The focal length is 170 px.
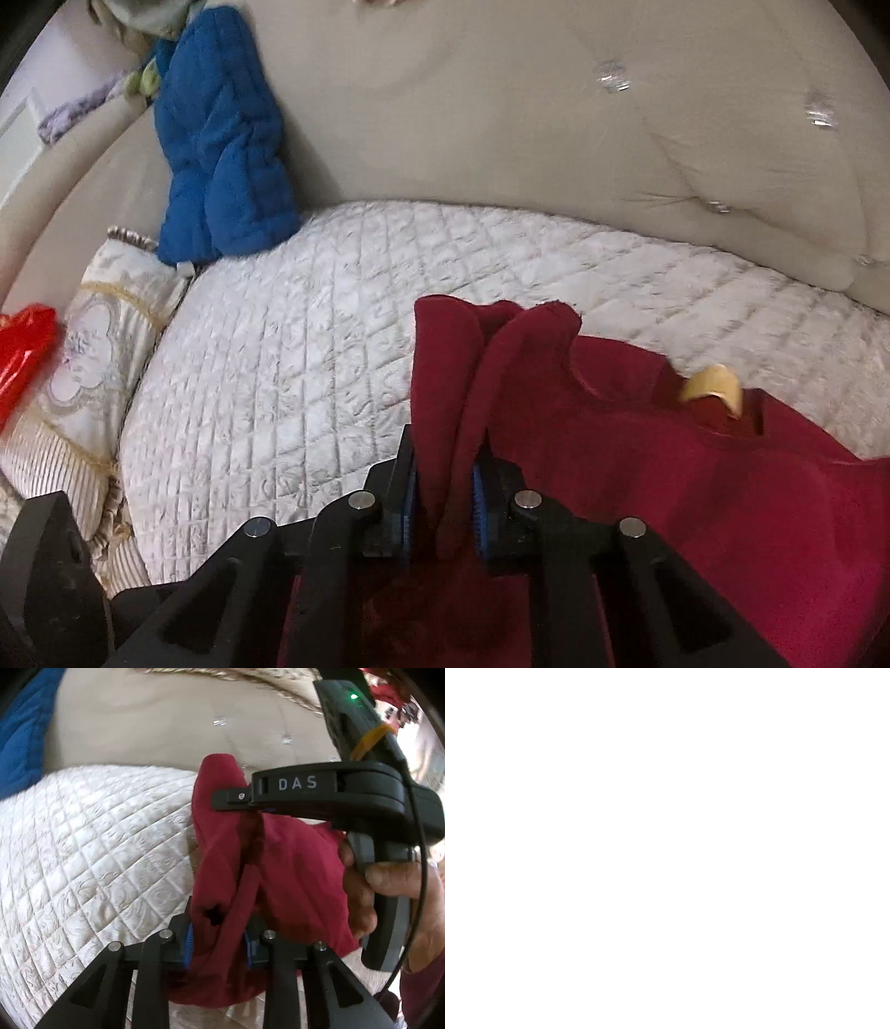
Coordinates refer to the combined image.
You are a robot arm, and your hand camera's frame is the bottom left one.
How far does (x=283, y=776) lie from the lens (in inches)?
2.76

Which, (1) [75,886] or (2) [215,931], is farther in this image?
(1) [75,886]

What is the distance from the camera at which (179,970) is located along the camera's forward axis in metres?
0.07

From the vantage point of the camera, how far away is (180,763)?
13.17 inches

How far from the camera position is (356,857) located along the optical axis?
7.8 cm

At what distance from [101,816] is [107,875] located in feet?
0.34

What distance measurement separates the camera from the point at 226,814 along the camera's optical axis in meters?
0.13

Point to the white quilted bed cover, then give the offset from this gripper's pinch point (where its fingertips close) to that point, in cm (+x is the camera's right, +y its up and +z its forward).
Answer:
(97,848), offset (-14.5, 4.6, 4.4)

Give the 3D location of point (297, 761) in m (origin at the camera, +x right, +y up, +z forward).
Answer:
(0.201, 0.239, 0.333)

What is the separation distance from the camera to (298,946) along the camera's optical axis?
71 mm

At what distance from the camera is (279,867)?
18.8cm

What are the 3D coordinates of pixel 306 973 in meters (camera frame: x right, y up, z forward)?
(0.045, -0.057, 0.060)

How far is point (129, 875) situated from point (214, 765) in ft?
0.47

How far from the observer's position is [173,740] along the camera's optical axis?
11.61 inches

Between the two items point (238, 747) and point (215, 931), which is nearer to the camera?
point (215, 931)

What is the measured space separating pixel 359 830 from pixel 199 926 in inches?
4.54

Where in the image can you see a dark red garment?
(292,868)

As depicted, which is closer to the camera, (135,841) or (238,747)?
(135,841)

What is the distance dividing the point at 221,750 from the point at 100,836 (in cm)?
29.5
